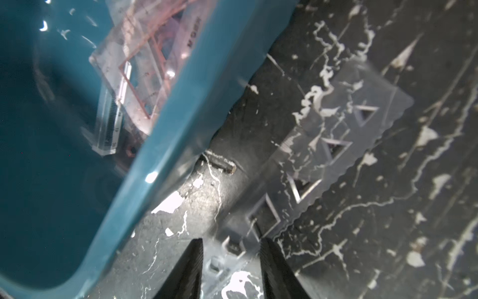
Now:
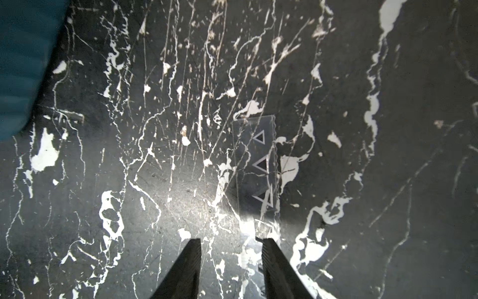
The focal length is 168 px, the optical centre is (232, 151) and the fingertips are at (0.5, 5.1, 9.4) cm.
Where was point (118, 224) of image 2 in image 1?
out of view
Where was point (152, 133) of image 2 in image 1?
[352, 228]
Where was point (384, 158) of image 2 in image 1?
out of view
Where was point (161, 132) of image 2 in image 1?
[370, 230]
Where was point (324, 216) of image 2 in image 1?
out of view
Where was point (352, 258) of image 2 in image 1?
out of view
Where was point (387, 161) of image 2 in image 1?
out of view
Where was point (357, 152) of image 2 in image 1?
out of view
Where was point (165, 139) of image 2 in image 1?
[375, 244]
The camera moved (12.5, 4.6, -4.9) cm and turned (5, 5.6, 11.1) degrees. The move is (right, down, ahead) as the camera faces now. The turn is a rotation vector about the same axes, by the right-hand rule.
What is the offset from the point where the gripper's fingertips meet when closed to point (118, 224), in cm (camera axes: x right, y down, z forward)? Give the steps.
Same point in image 1: out of view, so can't triangulate
Estimated depth ≈ 15.4 cm
Right of the camera ≈ -10.4 cm
Down from the camera ≈ 6.3 cm
From the fingertips = (right, down, depth) - fingertips = (-10.4, 6.3, 15.4) - (0.5, 5.1, 9.4) = (-10.9, 1.2, 6.0) cm
If I closed now, would that point be between the fingertips? no
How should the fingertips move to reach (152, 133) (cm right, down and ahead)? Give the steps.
Same point in image 1: (352, 228)
Lens distortion: small
With the camera's turn undone = (352, 228) rotated by (-5, -5.6, -11.1) degrees = (346, 218)
Disparity in x = 346 - 152 = 194 px
Pixels from centre = 346 - 232 = 114 px
Depth = (focal length · move right - pixels from centre · move ahead) / disparity = (168 · 12.5 - 114 · (-4.9)) / 194 = (2100 - (-558.6)) / 194 = 2658.6 / 194 = 13.7 cm
Right of the camera ≈ -6.5 cm
Down from the camera ≈ -1.3 cm
From the fingertips = (right, down, depth) - fingertips = (-6.5, -1.3, 13.7) - (0.5, 5.1, 9.4) = (-7.0, -6.4, 4.3) cm
If I closed now, would that point be between the fingertips? no
